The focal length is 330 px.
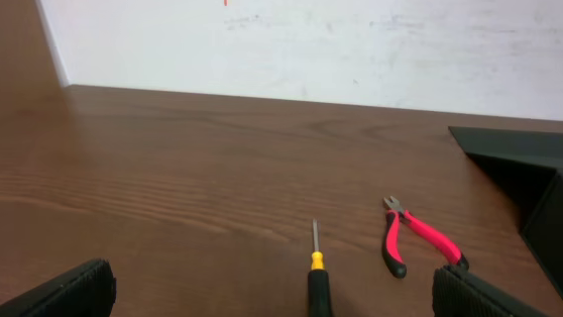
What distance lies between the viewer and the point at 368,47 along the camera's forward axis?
0.554 m

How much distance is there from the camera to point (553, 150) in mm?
470

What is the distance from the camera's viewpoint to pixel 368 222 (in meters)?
0.352

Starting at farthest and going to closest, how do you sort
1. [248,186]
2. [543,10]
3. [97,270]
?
[543,10]
[248,186]
[97,270]

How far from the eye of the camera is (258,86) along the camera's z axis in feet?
2.064

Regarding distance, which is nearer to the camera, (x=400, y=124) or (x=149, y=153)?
(x=149, y=153)

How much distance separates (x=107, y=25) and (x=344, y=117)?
0.484 m

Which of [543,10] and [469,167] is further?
[543,10]

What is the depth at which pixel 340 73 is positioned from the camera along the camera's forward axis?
58.6cm

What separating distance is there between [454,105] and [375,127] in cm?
15.8

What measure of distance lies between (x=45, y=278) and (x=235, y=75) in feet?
1.477

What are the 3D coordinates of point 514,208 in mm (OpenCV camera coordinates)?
(265, 57, 374)

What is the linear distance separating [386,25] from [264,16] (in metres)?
0.202

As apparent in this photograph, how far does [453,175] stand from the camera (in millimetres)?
428

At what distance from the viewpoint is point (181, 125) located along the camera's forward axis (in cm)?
54.0

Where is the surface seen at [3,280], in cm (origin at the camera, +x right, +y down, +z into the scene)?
(-25.0, 10.9, 28.5)

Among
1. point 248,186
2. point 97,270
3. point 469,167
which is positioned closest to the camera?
point 97,270

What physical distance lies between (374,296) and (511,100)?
46.5cm

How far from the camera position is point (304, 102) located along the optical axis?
0.624 m

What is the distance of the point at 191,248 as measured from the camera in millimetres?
319

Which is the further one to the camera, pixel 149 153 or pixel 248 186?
pixel 149 153

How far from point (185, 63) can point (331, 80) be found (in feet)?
0.928

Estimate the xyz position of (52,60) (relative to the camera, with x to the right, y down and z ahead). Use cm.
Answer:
(-47.3, -20.4, 66.6)
